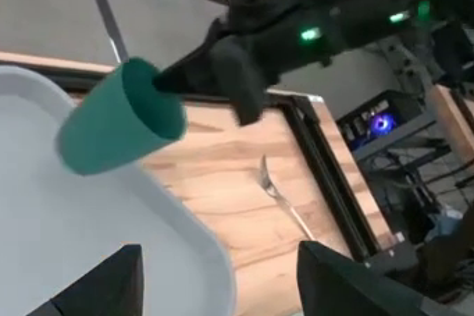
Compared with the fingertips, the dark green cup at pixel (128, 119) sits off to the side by 2in to the left.
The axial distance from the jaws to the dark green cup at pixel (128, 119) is 10in.
